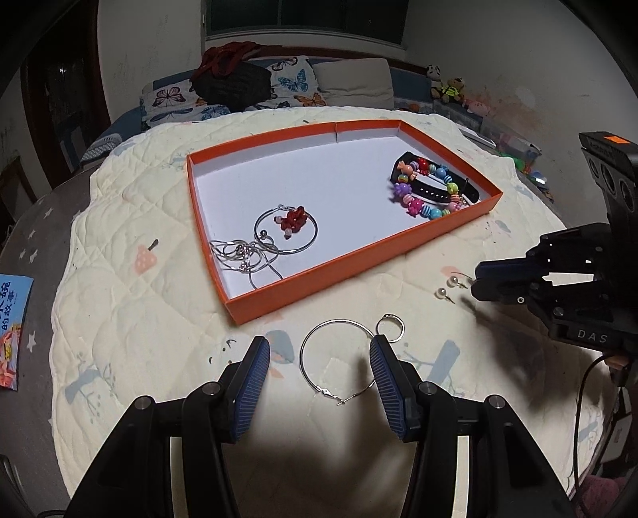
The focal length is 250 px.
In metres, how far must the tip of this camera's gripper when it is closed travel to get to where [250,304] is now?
0.04

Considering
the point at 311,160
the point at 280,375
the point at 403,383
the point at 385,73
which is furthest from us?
the point at 385,73

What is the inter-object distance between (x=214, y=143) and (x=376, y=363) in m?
0.32

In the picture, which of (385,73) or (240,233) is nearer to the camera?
(240,233)

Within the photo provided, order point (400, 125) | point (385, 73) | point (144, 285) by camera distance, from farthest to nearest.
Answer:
point (385, 73)
point (400, 125)
point (144, 285)

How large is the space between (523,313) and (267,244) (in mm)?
223

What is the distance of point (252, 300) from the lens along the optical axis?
0.13m

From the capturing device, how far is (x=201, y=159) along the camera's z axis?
0.21 m

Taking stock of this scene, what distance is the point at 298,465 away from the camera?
96mm

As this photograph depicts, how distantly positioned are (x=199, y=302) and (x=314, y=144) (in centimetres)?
22.9

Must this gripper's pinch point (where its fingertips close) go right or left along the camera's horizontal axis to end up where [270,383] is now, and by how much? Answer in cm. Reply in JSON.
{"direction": "left", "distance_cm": 2.7}

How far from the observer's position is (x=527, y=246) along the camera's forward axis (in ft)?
0.69

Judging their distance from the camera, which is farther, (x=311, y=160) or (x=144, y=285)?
(x=311, y=160)

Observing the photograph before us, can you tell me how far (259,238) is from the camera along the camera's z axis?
0.18 metres

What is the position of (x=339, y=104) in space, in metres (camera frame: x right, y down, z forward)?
(0.133, -1.183, 1.380)

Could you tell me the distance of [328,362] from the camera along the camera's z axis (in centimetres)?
13.4

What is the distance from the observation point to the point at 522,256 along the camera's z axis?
0.20m

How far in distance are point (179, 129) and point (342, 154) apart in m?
0.26

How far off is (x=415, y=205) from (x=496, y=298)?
0.369 feet

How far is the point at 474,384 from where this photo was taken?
124 mm

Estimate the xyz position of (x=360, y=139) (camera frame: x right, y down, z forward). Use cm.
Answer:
(5.6, -18.8, 29.4)

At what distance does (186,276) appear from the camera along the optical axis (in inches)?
6.24

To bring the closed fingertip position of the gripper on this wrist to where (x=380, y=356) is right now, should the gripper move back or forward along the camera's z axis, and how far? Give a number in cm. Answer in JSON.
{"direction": "back", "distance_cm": 2.9}

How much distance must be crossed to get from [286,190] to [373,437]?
0.679 ft

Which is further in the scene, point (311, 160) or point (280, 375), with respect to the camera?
point (311, 160)

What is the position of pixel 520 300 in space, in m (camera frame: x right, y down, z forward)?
(0.130, 0.015, 0.119)

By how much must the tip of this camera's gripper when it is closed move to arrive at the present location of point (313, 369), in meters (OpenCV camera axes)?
(-0.003, 0.017, 0.000)
